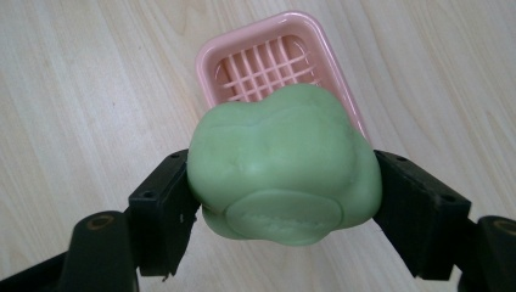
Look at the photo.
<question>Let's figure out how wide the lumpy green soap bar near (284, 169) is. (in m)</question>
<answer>0.056 meters</answer>
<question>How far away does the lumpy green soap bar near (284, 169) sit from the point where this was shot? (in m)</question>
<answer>0.067 meters</answer>
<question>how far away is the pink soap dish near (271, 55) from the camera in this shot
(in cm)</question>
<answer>17.5 centimeters</answer>
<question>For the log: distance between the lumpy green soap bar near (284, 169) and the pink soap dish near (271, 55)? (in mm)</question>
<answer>126 millimeters</answer>
